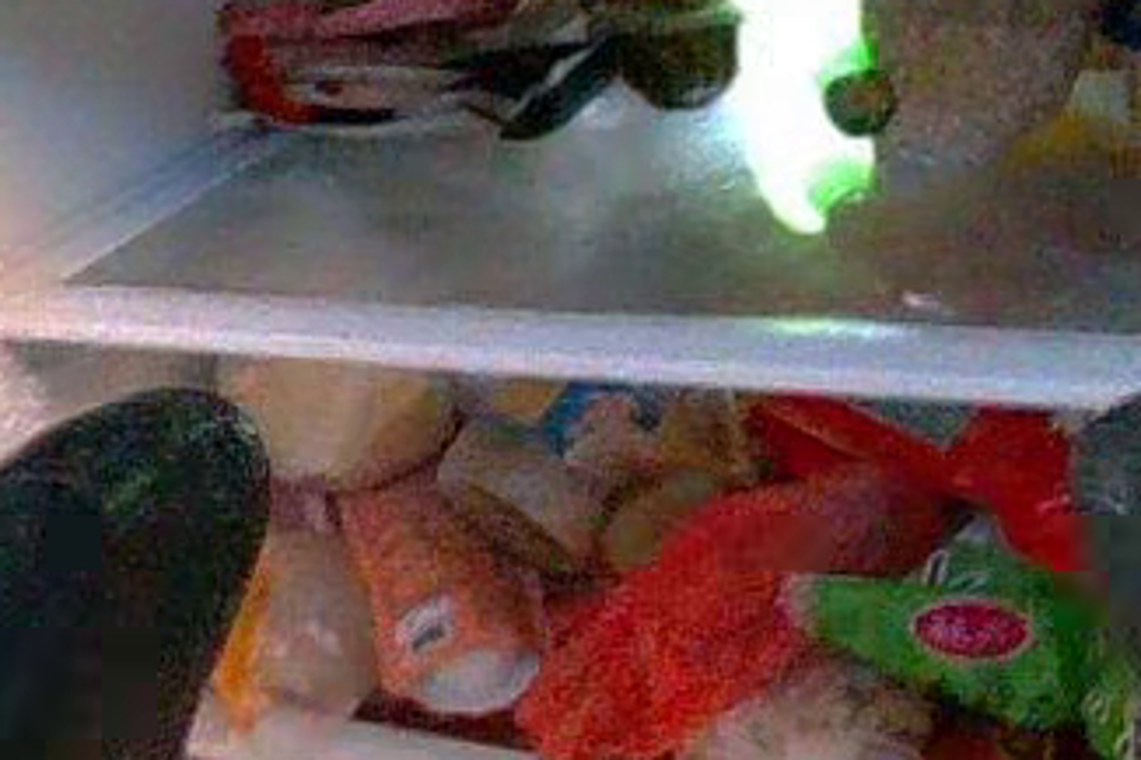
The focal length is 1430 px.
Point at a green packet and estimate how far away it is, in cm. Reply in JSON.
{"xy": [981, 628], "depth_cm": 48.0}
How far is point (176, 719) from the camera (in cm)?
8.6
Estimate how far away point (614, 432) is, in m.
0.596
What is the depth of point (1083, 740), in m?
0.504
